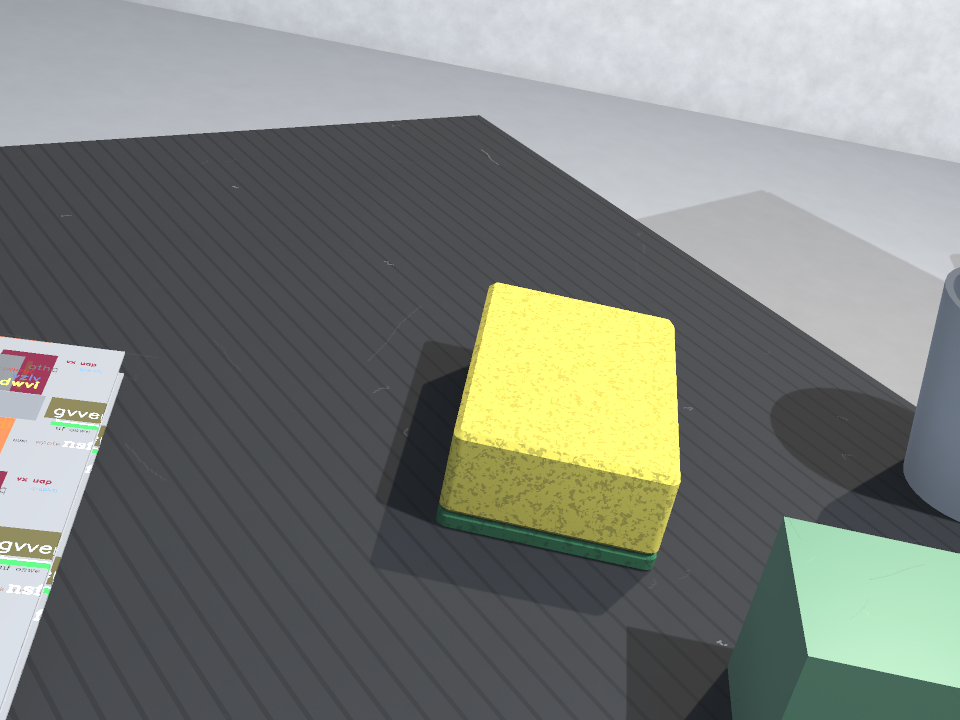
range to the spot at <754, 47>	320.2 cm.
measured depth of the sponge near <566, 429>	41.7 cm.
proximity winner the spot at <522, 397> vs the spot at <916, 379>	The spot at <522, 397>.
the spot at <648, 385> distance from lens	45.2 cm.
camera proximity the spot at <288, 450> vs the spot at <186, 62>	The spot at <288, 450>.
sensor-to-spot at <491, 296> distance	48.9 cm.
